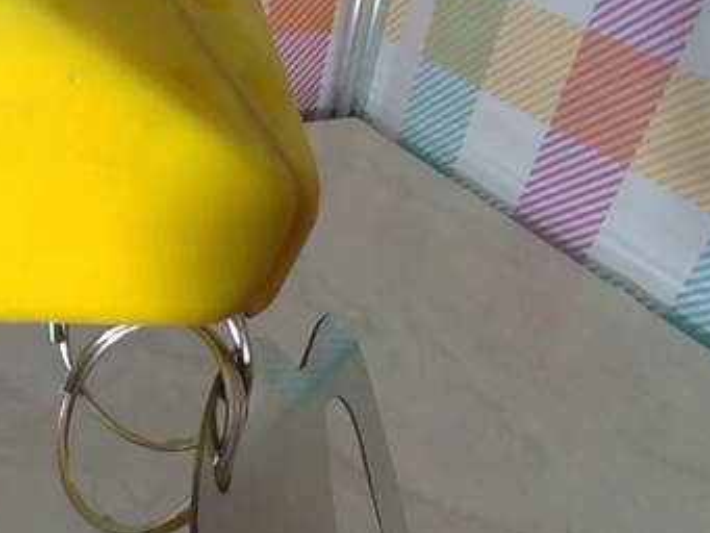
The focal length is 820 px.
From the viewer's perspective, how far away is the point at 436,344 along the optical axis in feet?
1.899

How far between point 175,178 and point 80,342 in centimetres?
46.7

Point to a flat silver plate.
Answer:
(321, 492)

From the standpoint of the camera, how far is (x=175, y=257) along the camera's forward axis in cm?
6.6

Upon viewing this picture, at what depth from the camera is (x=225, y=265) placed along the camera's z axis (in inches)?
2.70

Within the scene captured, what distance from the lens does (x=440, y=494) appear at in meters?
0.455

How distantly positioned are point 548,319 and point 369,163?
265 millimetres

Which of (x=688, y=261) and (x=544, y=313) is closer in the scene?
(x=544, y=313)

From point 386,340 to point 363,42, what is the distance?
45.9 centimetres

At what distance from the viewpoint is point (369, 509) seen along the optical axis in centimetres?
43.3

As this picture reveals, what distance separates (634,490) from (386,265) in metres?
0.255

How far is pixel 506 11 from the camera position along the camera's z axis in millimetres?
790

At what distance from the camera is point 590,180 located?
0.749 metres

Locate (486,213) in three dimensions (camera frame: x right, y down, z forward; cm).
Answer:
(11.8, -4.7, 77.8)

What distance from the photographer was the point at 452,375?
1.809ft

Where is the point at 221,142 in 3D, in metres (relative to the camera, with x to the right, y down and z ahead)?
(-0.010, -0.010, 0.064)

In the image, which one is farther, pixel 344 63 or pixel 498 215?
pixel 344 63

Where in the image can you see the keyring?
(153,450)

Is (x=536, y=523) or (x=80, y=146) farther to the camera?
(x=536, y=523)
